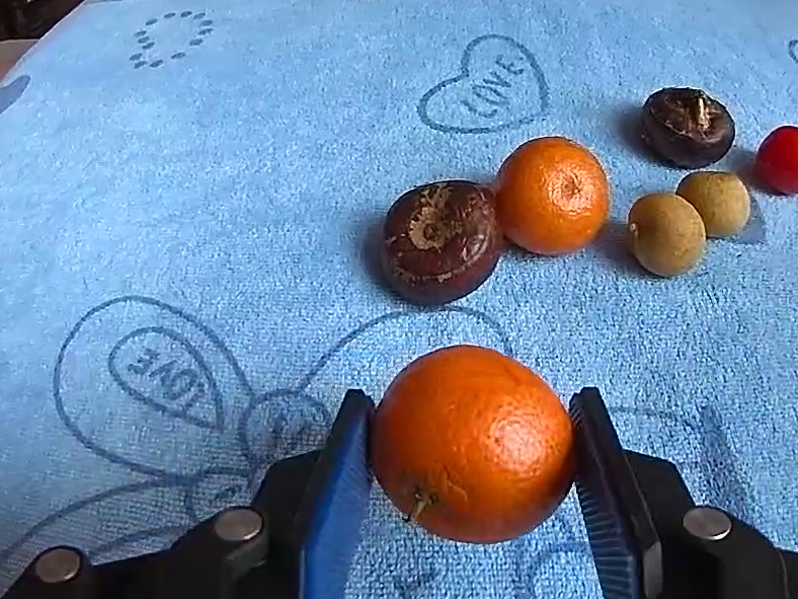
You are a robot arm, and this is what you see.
Between the red tomato @ column 790, row 165 and the tangerine @ column 469, row 430, the distance is 19.5 cm.
From the image, the width of the tangerine @ column 469, row 430 is estimated at 3.6 cm.
Out of the blue towel-like cloth @ column 126, row 297 and the tangerine @ column 469, row 430, closest to the camera is the tangerine.
